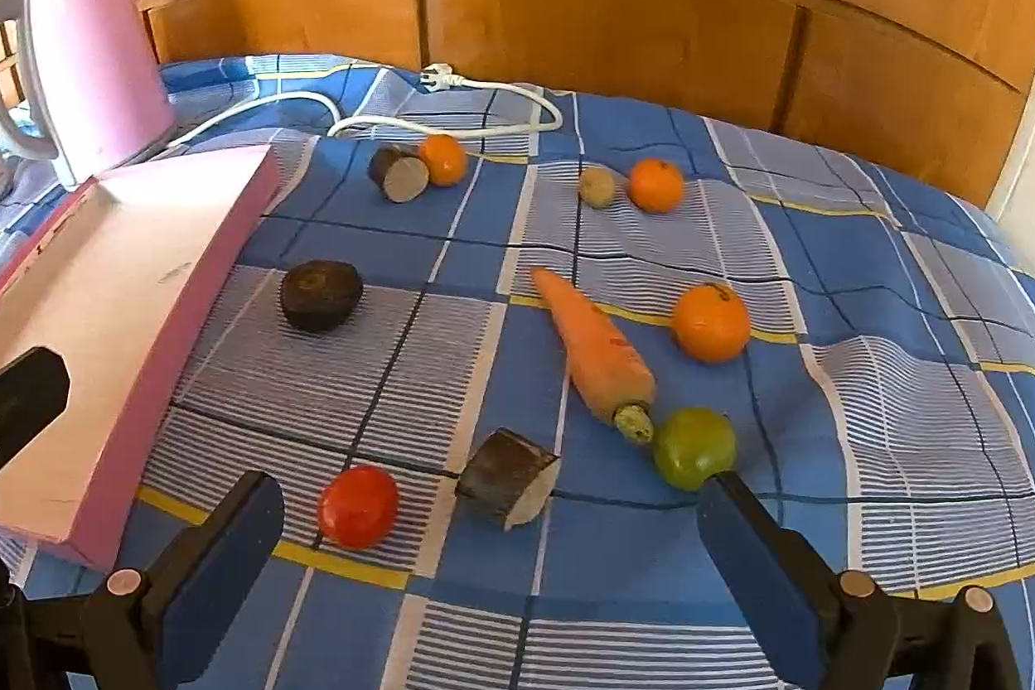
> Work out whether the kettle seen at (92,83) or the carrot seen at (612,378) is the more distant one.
The kettle
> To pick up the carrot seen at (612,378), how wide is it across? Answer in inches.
1.1 in
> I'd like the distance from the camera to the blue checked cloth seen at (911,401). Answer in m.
0.207 m
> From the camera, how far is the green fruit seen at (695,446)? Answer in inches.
6.7 in
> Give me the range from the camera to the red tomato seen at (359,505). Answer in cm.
15.7 cm
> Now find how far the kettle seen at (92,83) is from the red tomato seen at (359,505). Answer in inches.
17.4 in
